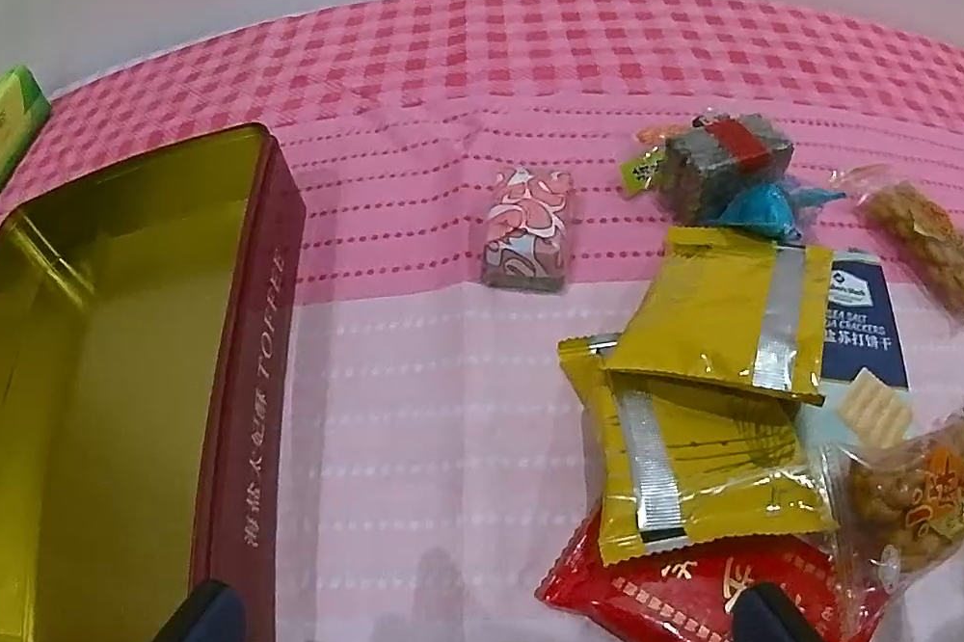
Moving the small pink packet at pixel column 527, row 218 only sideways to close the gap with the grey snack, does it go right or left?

Right.

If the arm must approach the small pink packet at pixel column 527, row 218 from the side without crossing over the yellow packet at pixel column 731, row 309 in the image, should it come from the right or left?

Left.

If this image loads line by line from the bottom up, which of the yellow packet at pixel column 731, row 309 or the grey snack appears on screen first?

The yellow packet.

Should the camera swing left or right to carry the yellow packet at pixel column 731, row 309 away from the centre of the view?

Left.

